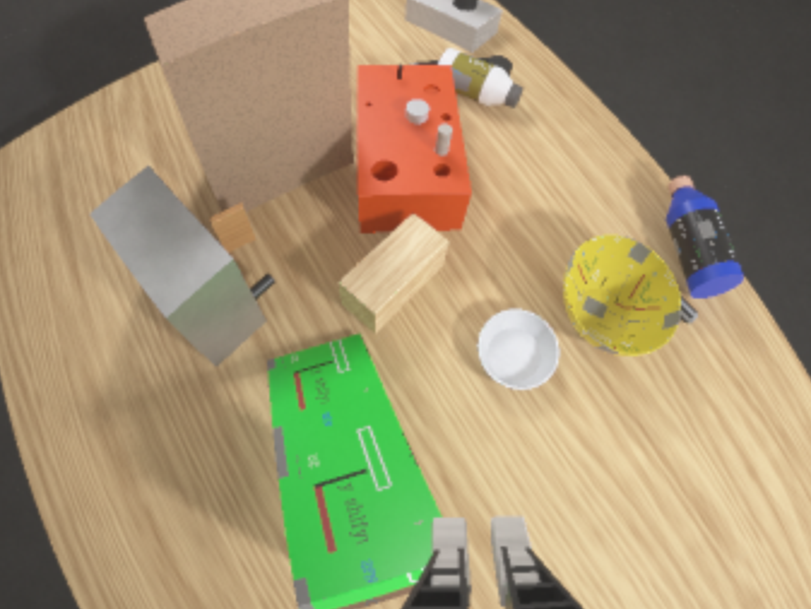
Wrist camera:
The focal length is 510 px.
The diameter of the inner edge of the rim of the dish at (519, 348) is 7.3 cm.
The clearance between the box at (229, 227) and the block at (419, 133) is 10.7 cm.
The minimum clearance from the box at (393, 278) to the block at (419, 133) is 1.0 cm.
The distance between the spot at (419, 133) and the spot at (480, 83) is 13.7 cm.
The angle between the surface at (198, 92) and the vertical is 0 degrees.
